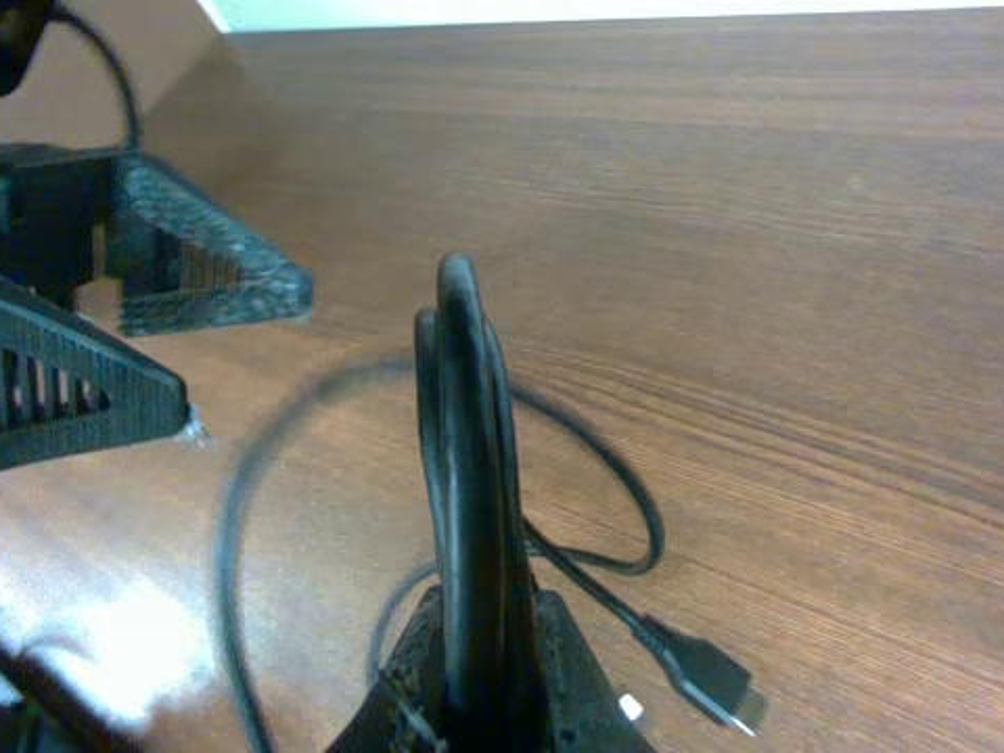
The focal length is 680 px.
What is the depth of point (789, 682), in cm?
32.3
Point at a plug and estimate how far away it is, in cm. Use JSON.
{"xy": [710, 678], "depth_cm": 33.5}
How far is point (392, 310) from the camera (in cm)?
55.5
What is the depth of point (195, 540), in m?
0.492
